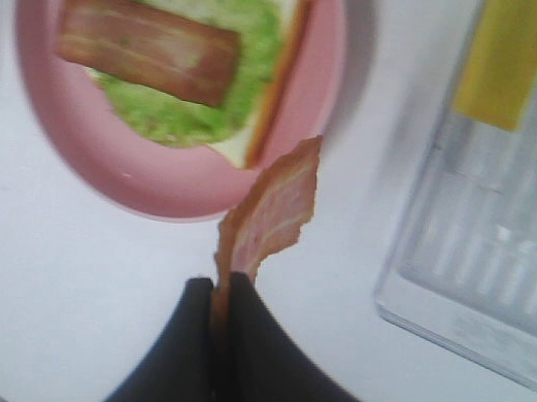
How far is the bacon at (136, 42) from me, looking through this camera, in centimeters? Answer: about 29.3cm
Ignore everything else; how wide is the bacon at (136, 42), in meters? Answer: about 0.042m
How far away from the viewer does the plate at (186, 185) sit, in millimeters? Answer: about 319mm
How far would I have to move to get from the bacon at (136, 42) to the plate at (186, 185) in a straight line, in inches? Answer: about 3.5in
